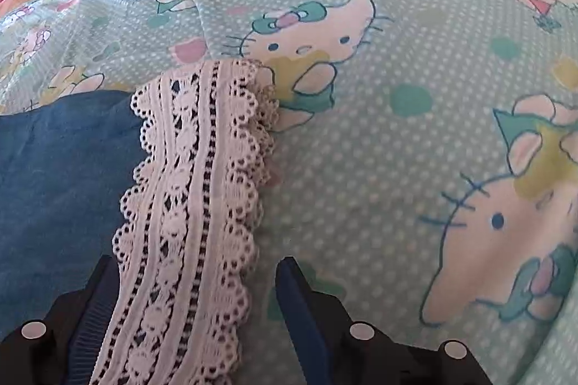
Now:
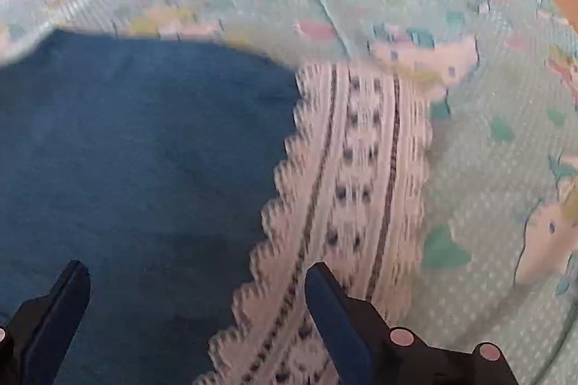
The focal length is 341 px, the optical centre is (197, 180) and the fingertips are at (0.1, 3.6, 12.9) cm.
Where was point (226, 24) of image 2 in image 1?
[108, 74]
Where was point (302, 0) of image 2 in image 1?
[184, 17]
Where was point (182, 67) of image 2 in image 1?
[60, 127]
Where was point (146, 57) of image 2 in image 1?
[40, 126]
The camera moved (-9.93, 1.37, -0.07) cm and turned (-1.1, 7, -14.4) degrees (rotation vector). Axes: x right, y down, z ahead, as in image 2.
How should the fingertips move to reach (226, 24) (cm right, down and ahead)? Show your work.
In image 1: (108, 74)
Lens distortion: noticeable, but triangulation still works here
Without the rotation = (108, 74) rotated by (1.1, -7, 14.4) degrees = (93, 38)
Shift in x = 93 - 226 = -133 px
Pixels from centre = 93 - 197 = -104 px
Depth = (focal length * move right - pixels from centre * move ahead) / shift = (341 * (-9.93) - (-104) * (-0.07)) / (-133) = (-3386.13 - 7.28) / (-133) = -3393.41 / (-133) = 25.5 cm
Right of the camera ~ 2.4 cm
Down from the camera ~ -12.6 cm
Offset = (right, down, depth) - fingertips = (2.4, -12.6, 25.5) - (0.1, 3.6, 12.9) = (2.3, -16.2, 12.6) cm
Would the fingertips close on that exact spot? no
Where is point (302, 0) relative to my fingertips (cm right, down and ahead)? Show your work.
In image 1: (184, 17)
Lens distortion: too large to triangulate
Depth by eye ~ 25.6 cm
Right of the camera ~ 9.1 cm
Down from the camera ~ -15.6 cm
Offset = (right, down, depth) - fingertips = (9.1, -15.6, 25.6) - (0.1, 3.6, 12.9) = (9.0, -19.2, 12.7) cm
Would the fingertips close on that exact spot? no
